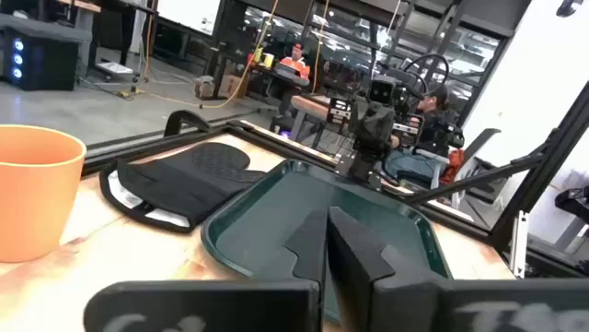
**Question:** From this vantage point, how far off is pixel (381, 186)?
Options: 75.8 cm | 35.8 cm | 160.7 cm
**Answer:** 75.8 cm

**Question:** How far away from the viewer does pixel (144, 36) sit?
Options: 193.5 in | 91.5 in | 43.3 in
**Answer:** 193.5 in

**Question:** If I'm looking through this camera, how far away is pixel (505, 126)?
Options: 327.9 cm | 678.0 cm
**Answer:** 327.9 cm

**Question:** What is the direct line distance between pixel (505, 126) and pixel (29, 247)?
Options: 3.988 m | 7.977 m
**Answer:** 3.988 m

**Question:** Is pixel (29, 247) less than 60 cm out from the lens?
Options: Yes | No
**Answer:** Yes

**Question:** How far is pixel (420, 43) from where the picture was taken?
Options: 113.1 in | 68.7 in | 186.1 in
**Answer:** 186.1 in

